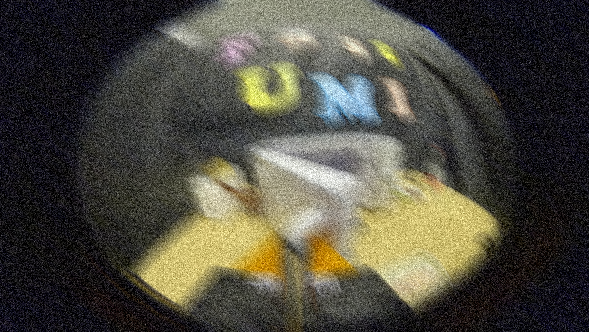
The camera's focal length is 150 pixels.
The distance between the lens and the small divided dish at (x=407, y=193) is 49.4 centimetres.
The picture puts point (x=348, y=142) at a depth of 39.3 centimetres.
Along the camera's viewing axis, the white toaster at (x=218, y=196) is 44.8 centimetres out.
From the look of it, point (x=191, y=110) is 68.5 centimetres from the camera.
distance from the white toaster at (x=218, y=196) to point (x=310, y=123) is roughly 61.3 centimetres
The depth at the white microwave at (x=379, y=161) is 37.3 centimetres.
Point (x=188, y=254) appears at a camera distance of 27.6 centimetres.
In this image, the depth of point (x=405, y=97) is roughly 70.8 centimetres.
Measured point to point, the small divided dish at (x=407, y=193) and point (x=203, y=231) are 83.2 centimetres apart.
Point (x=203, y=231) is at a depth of 40.1 centimetres.
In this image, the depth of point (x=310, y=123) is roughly 77.4 centimetres.
